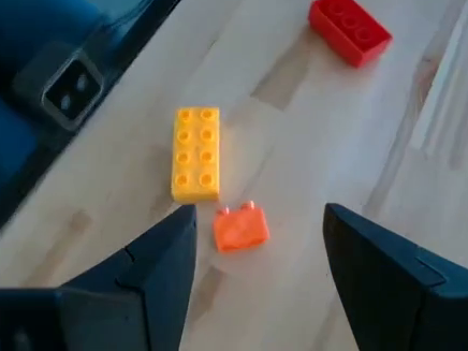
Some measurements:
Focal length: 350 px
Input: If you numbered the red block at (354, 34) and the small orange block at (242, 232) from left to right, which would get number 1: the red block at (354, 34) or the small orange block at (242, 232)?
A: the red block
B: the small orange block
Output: B
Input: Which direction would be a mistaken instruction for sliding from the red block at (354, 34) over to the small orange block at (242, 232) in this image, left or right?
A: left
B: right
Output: B
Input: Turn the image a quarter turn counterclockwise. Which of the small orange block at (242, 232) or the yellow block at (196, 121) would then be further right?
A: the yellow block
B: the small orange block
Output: B
